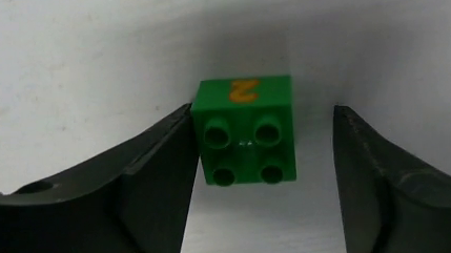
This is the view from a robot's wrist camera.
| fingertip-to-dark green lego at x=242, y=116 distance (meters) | 0.024 |
